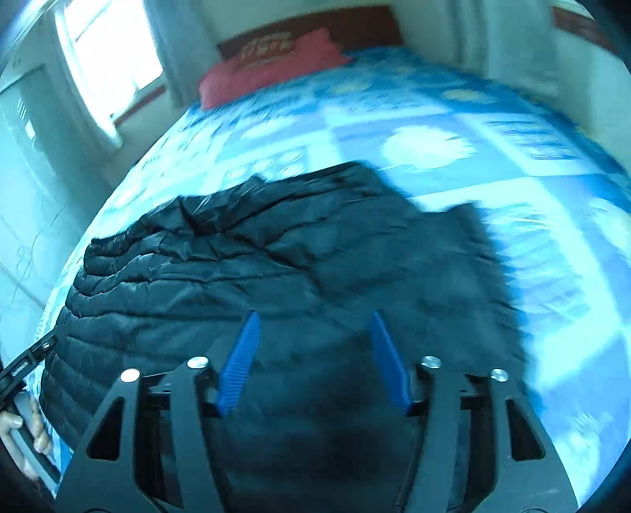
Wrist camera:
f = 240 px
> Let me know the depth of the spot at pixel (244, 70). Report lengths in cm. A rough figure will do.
93 cm
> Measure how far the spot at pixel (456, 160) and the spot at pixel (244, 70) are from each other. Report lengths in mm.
1199 mm
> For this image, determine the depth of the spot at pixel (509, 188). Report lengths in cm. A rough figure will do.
21 cm
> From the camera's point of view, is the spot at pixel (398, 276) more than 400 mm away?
no
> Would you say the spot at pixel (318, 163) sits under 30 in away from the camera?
yes
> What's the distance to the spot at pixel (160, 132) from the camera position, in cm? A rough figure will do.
144 cm
